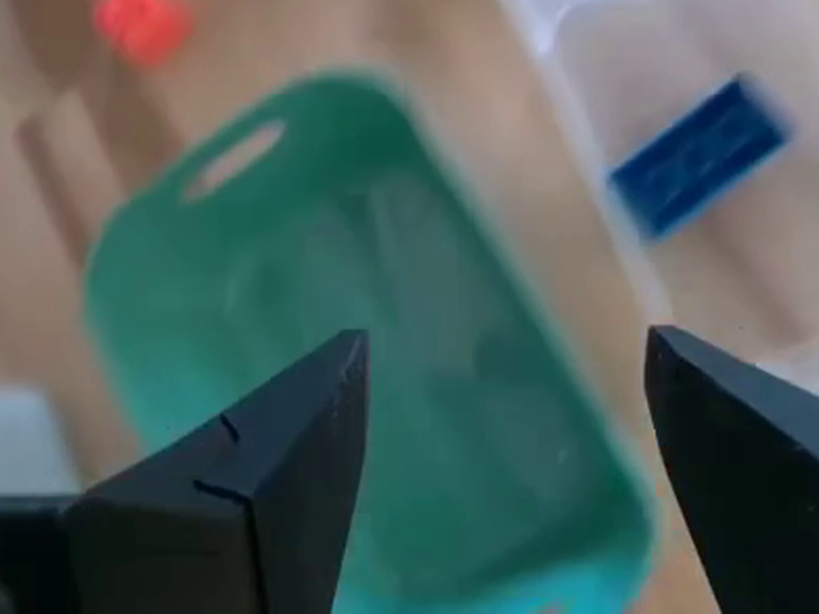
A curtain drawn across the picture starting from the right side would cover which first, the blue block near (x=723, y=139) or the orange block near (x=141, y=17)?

the blue block

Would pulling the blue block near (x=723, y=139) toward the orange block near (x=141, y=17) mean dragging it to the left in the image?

yes

